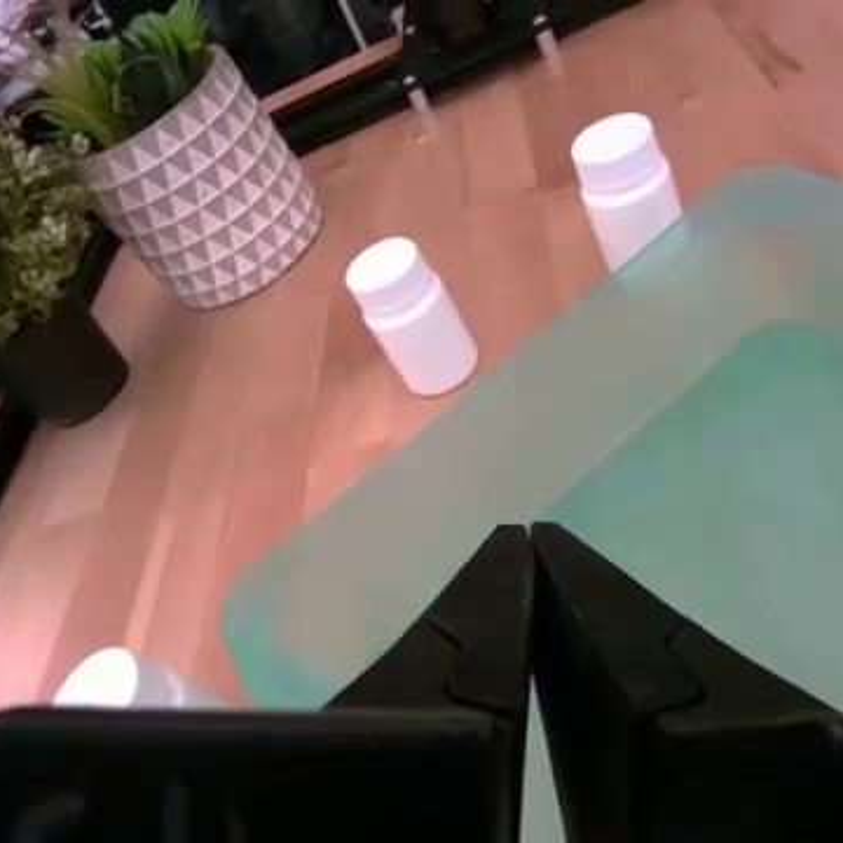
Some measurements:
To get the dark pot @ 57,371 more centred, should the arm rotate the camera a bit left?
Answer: yes
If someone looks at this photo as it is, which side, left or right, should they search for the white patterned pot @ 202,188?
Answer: left
